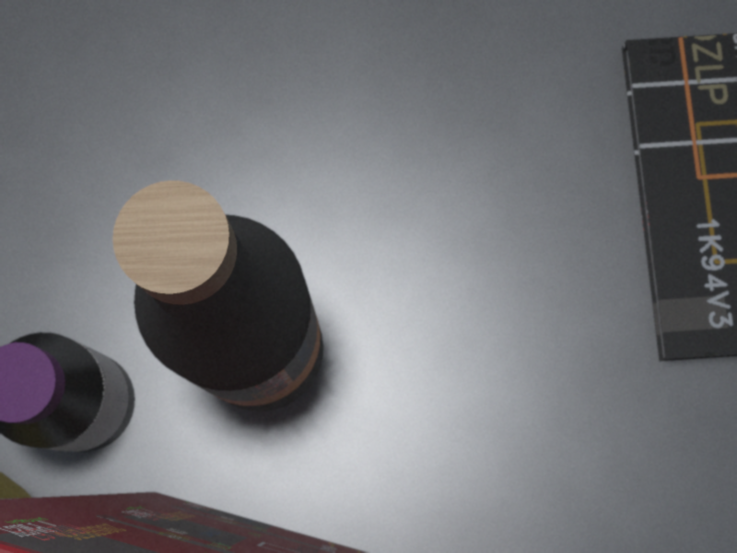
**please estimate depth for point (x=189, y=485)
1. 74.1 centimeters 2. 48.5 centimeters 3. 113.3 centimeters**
2.

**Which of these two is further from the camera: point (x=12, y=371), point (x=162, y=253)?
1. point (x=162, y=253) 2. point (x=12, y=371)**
2.

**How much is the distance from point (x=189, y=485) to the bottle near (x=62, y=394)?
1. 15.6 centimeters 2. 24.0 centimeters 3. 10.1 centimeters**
3.

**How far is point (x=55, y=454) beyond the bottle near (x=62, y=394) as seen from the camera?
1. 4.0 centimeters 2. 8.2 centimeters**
2.

